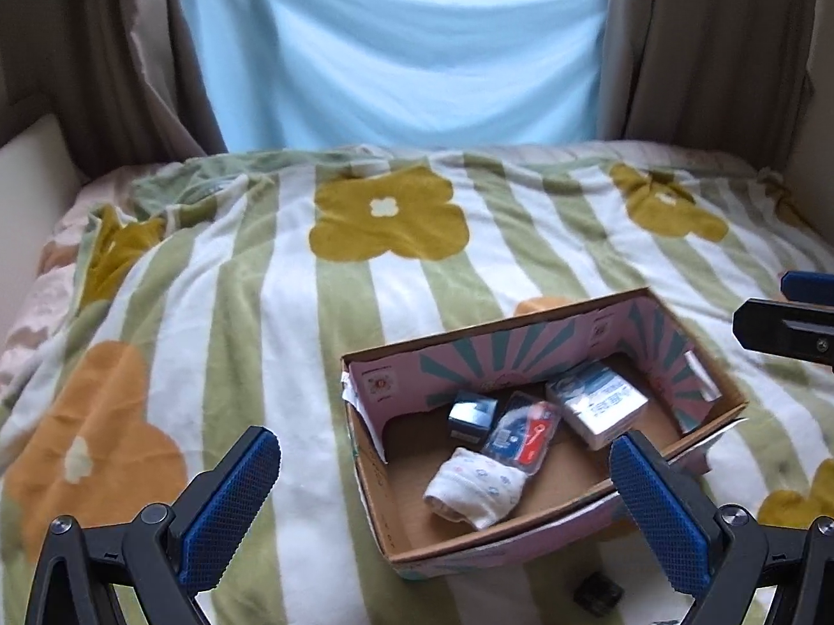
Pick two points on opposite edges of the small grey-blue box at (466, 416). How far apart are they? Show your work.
Physical span ≈ 3.8 cm
Edges: (450, 412), (491, 423)
Span in the image = √((491 − 450)² + (423 − 412)²) = 42 px
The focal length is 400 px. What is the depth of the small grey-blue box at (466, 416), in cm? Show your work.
Distance from the camera = focal length × physical span ÷ span in the image = 400 × 3.8 ÷ 42 = 36.2 cm
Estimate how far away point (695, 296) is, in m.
0.518
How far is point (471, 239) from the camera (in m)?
0.581
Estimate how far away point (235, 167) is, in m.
0.632
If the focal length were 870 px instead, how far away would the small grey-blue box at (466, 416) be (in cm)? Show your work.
Distance from the camera = focal length × physical span ÷ span in the image = 870 × 3.8 ÷ 42 = 78.7 cm
